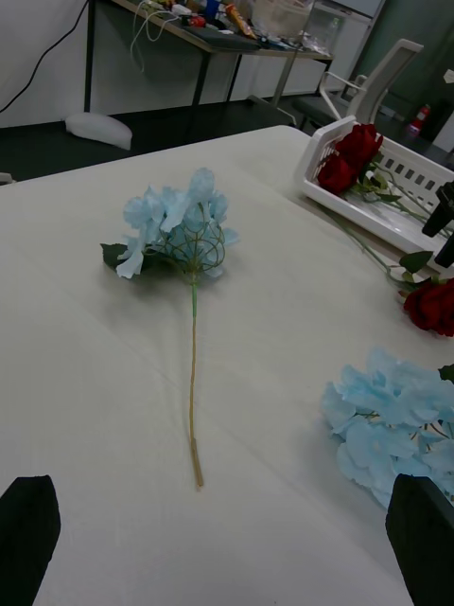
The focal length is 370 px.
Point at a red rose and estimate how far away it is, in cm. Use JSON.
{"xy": [430, 306], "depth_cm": 51.4}
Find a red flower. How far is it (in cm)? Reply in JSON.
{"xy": [361, 146], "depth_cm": 72.5}
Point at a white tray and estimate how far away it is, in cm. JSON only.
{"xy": [416, 175], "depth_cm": 81.5}
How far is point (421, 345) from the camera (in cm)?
50.8
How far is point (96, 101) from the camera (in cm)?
228.3
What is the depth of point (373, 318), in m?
0.516
